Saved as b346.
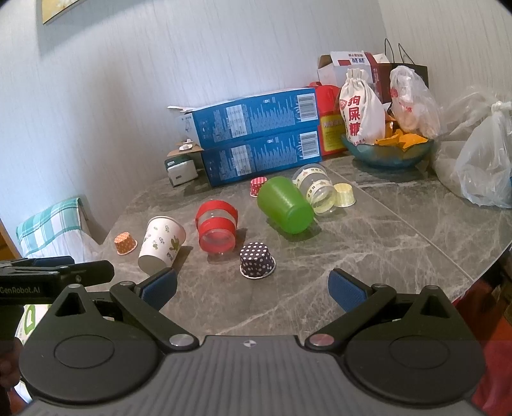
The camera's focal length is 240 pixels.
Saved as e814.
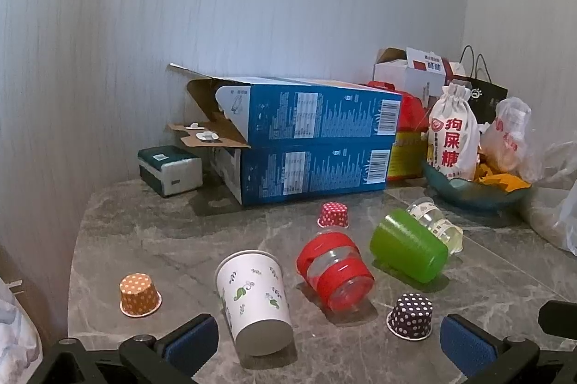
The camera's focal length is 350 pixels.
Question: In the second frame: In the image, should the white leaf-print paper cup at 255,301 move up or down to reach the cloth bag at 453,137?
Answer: up

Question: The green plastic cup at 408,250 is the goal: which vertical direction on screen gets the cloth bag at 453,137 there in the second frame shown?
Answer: down

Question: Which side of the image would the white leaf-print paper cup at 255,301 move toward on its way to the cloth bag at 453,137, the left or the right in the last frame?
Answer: right

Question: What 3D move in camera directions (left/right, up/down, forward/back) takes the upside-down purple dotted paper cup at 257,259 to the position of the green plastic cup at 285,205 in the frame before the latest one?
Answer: 4.3 centimeters to the right, then 7.1 centimeters up, then 5.6 centimeters forward

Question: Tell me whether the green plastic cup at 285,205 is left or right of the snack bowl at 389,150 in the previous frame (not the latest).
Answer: left

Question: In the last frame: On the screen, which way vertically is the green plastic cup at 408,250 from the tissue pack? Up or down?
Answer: down

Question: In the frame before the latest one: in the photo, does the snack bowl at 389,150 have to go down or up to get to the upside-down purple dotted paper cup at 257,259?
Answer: down

